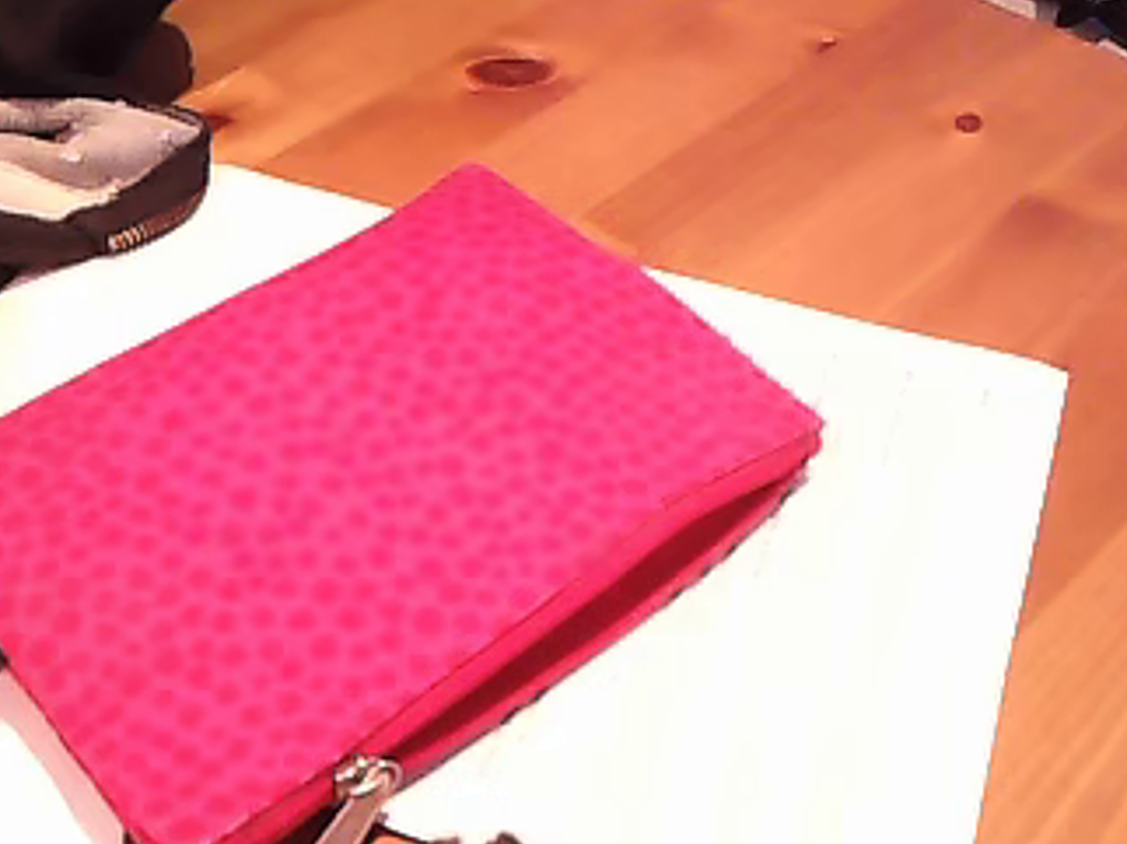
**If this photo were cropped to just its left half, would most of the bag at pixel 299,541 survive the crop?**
Yes.

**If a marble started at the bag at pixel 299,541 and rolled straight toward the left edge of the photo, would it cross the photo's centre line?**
No.

